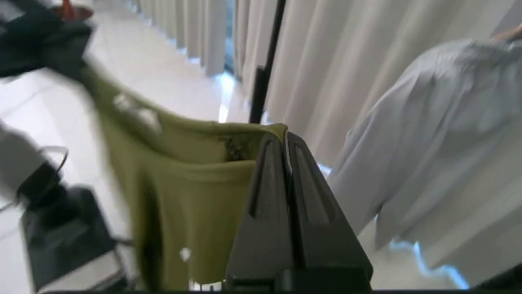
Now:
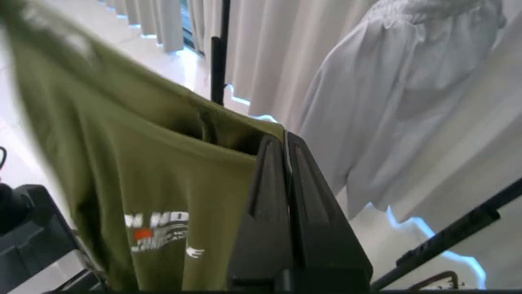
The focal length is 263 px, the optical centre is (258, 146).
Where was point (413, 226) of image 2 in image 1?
[446, 277]
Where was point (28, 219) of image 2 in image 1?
[77, 216]
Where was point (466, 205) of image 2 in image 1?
[509, 261]
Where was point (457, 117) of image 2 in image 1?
[499, 164]
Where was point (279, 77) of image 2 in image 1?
[313, 107]
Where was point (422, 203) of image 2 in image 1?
[457, 252]
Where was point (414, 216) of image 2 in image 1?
[447, 265]
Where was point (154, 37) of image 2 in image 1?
[198, 61]
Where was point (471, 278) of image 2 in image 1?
out of view
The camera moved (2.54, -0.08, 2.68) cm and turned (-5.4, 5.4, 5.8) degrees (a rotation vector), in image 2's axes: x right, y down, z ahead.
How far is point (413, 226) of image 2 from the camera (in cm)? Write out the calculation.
In image 1: (446, 277)
Lens distortion: small
Without the rotation = (446, 277) rotated by (5.4, -5.4, -5.8) degrees = (415, 224)
Parallax in x = 415 - 413 = 2 px, too small to triangulate
Estimated depth ≈ 125.6 cm
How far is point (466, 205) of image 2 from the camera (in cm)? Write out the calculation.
In image 1: (509, 261)
Lens distortion: too large to triangulate
Estimated depth ≈ 102.8 cm
